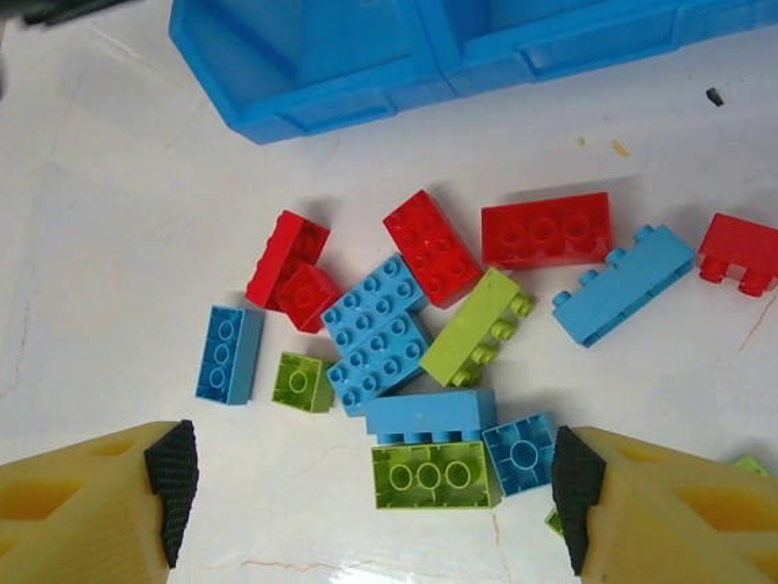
When painting this scene from back to front, would the red lego at (751, 252) be painted after the blue brick at (233, 334)?
Answer: yes
Would the blue brick at (233, 334) have to move leftward in the image to sit directly above or below the light blue lego at (639, 273)?
Answer: no
Scanning the photo from the right edge inward, does the light blue lego at (639, 273) show up later than the blue brick at (233, 334)?
Answer: no
After a pan to centre the red lego at (751, 252) that stops halfway, on which side of centre does the red lego at (751, 252) remain, right or left?
Answer: right
